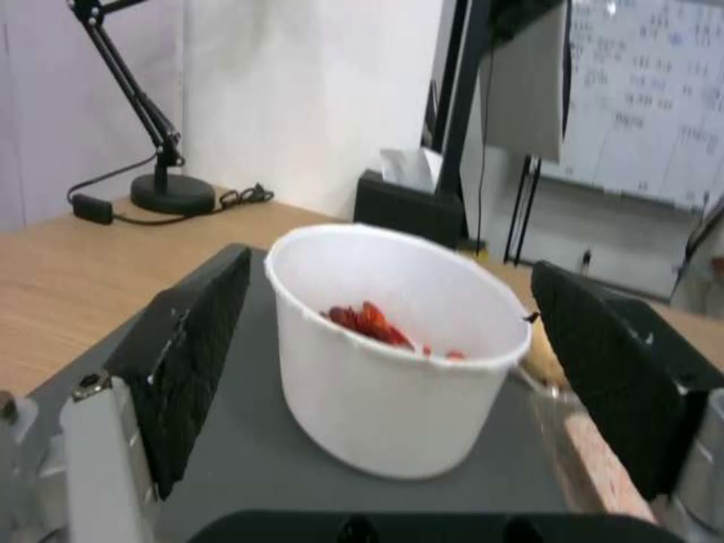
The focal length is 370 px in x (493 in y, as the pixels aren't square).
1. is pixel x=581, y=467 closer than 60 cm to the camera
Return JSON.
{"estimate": true}
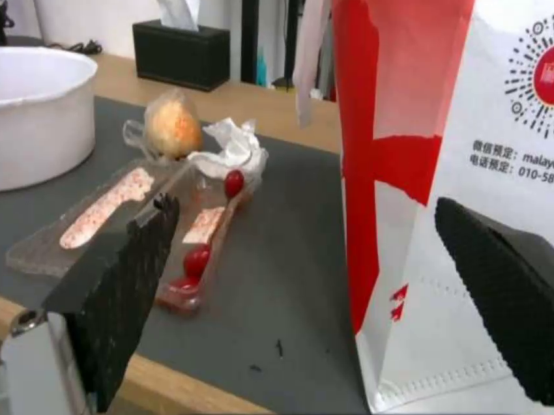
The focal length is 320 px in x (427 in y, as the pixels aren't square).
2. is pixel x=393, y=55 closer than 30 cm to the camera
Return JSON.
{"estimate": true}
